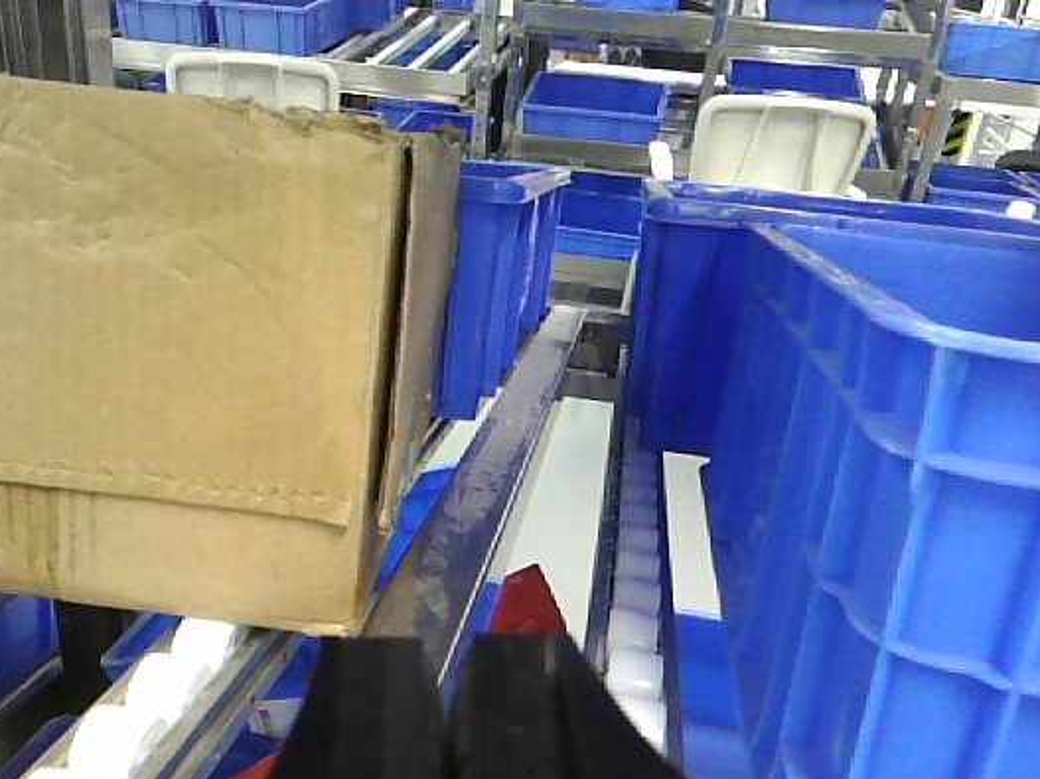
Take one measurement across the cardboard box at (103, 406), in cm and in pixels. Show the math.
Physical size ≈ 19.5 cm
Opposite edges: (81, 599), (140, 94)
Size in the image = √((140 − 81)² + (599 − 94)²) = 508 px
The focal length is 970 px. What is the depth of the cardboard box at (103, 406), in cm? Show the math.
Depth = focal length × physical size / size in the image = 970 × 19.5 / 508 = 37.2 cm
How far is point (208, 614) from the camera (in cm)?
39.1
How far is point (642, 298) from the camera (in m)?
0.688
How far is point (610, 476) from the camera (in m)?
0.650
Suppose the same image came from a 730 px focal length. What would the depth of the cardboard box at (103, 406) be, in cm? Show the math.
Depth = focal length × physical size / size in the image = 730 × 19.5 / 508 = 28.0 cm
